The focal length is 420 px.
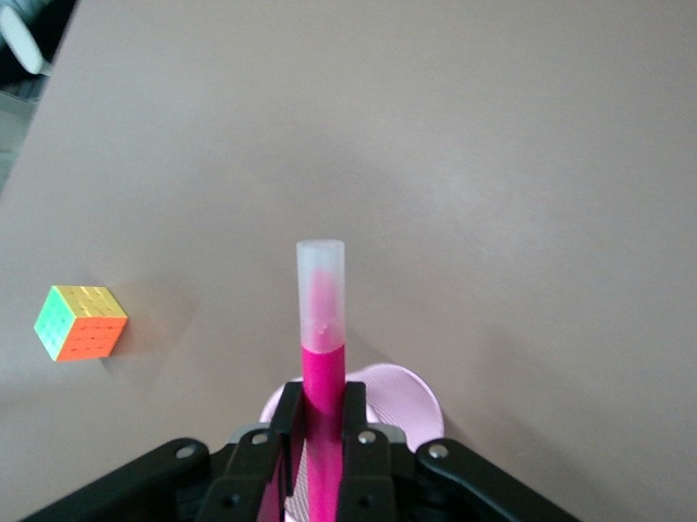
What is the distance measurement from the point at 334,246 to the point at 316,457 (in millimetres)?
78

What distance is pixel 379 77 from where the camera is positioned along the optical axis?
34.4 centimetres

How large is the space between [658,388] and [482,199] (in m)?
0.154

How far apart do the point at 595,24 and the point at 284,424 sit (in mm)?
303

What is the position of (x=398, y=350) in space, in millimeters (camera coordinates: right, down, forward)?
(35, 64, 317)

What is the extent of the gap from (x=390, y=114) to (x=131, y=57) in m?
0.381

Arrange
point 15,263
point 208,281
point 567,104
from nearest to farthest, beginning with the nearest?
point 567,104 < point 208,281 < point 15,263

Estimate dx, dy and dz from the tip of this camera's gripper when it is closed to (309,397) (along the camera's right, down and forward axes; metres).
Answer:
(-0.004, -0.016, -0.018)

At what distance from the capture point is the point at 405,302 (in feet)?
1.041

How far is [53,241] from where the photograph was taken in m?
0.575

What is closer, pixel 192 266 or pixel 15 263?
pixel 192 266

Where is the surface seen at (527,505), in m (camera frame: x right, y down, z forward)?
(0.038, 0.051, 0.090)

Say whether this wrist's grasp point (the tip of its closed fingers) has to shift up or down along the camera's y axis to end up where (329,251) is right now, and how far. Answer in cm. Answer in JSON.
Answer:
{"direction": "up", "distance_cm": 6.7}

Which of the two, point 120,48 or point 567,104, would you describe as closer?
point 567,104

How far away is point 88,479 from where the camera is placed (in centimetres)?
49.4

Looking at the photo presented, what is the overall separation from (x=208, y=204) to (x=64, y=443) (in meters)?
0.366

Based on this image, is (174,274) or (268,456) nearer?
(268,456)

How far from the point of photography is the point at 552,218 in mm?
272

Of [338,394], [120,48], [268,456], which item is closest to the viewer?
[268,456]

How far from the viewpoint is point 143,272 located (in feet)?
1.554

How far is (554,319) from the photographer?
267mm

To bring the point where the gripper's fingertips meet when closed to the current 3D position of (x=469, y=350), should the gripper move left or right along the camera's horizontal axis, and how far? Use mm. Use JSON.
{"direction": "right", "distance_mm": 92}

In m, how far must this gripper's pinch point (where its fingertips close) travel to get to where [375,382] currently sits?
0.151

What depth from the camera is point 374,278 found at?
13.07 inches

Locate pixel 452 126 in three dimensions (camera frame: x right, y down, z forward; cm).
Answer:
(7.4, -10.2, 31.0)

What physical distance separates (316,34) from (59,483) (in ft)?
1.972

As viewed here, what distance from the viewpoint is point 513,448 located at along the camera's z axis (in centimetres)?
27.2
